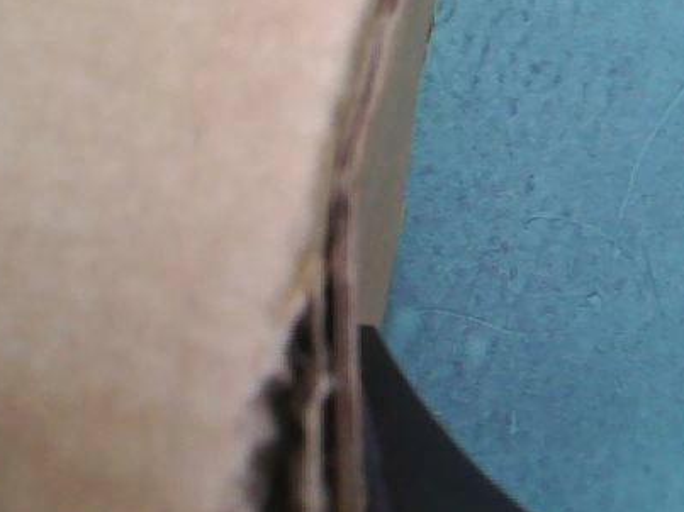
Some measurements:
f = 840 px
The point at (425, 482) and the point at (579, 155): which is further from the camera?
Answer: The point at (579, 155).
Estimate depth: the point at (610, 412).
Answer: 24.3 cm.
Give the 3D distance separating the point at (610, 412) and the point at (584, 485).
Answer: 2.1 cm.
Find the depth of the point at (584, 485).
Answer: 23.9 cm.
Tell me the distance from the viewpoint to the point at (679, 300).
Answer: 25.0 cm.
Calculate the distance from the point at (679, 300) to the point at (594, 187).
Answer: 4.0 cm.
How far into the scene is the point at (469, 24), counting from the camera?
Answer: 27.2 cm.
